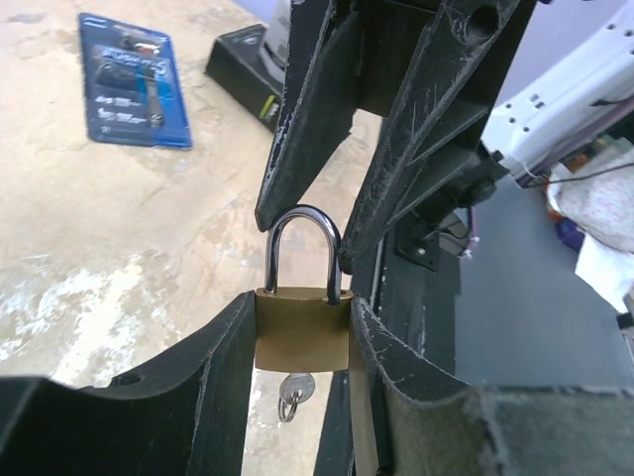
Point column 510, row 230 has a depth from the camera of 68.5cm.
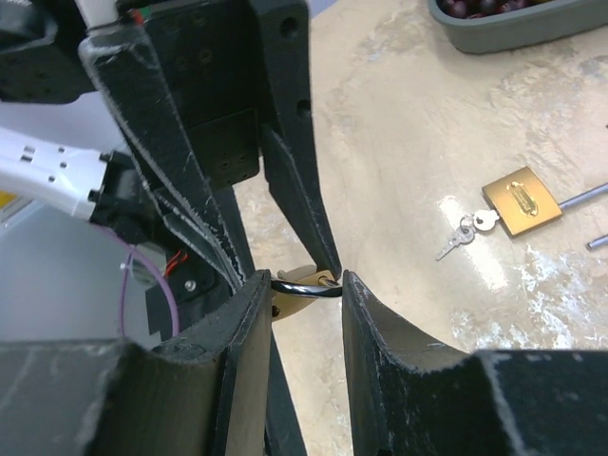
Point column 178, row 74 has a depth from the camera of 14.8cm.
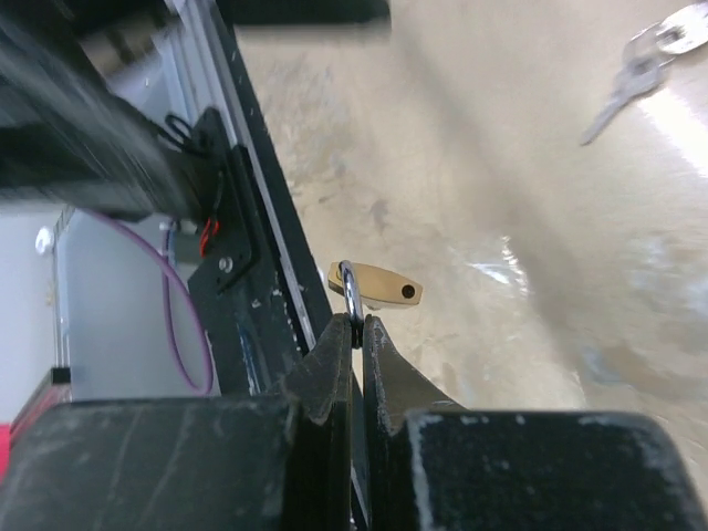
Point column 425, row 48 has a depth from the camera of 28.7cm.
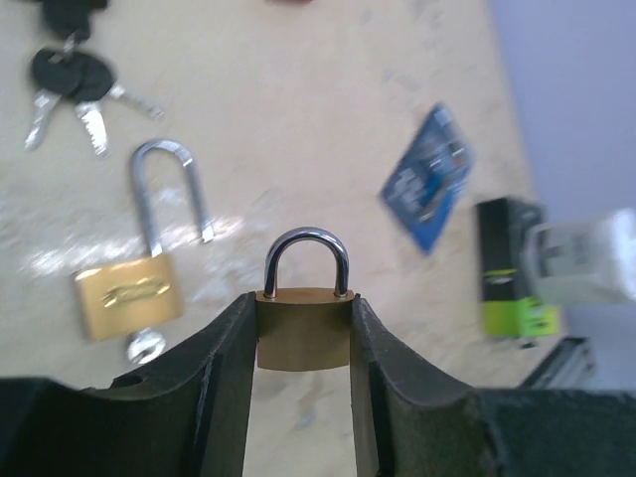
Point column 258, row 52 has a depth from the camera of 35.0cm.
